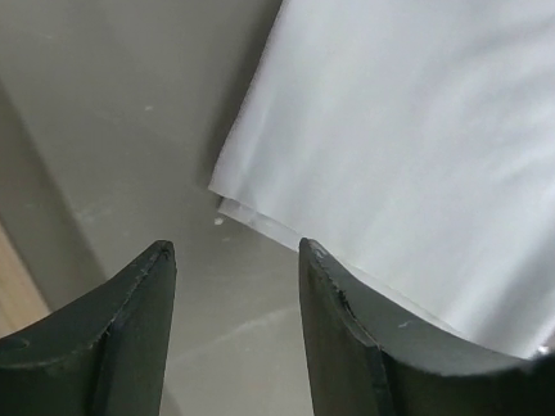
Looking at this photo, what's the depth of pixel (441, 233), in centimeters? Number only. 19.0
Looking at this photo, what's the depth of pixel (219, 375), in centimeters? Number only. 18.7
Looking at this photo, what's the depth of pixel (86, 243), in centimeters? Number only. 16.7
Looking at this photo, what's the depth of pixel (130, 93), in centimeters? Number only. 15.9
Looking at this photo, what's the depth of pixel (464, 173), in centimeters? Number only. 18.7
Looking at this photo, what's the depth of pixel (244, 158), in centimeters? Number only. 17.0
